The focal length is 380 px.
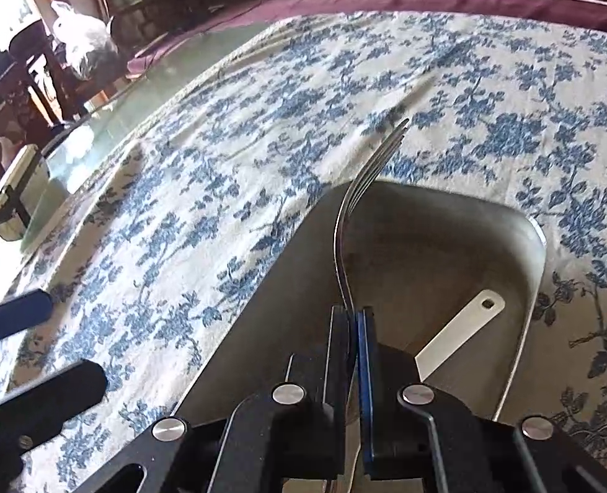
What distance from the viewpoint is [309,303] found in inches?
8.72

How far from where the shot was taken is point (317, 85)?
417 millimetres

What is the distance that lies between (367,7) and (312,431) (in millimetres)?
1098

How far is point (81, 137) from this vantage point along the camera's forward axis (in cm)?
62.5

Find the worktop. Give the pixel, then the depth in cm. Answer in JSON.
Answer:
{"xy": [571, 129], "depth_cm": 24.9}

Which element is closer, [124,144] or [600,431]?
[600,431]

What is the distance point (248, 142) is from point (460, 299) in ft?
0.887

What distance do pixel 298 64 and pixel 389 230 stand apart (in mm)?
355

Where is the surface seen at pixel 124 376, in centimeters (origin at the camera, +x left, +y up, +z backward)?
(13.3, -9.6, -24.8)

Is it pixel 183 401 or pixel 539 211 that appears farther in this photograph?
pixel 539 211

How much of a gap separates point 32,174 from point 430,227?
2.021 feet

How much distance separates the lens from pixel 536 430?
0.062 metres

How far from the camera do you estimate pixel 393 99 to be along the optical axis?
1.149 feet

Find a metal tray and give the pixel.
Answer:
(531, 278)

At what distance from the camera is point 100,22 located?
4.687 feet

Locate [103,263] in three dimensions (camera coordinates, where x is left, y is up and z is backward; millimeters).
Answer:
(197, -19, -339)

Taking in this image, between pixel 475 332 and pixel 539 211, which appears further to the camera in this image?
pixel 539 211

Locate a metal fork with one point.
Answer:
(339,234)

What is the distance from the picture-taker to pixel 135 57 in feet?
4.406

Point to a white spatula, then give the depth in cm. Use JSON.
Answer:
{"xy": [462, 325], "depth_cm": 18.2}

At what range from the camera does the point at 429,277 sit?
0.711 ft
